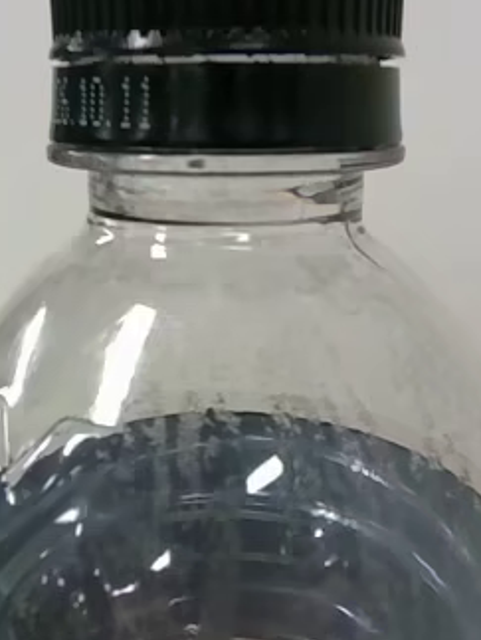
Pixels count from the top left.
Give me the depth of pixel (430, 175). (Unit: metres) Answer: Roughly 0.335 m from the viewpoint.
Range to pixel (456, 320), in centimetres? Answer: About 33.6 cm.
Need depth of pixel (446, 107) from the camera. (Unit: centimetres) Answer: 32.6 cm.
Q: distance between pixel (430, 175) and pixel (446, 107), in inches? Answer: It comes to 1.1 in.
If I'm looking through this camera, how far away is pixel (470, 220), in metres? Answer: Looks like 0.326 m.
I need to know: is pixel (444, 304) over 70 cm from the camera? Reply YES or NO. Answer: NO
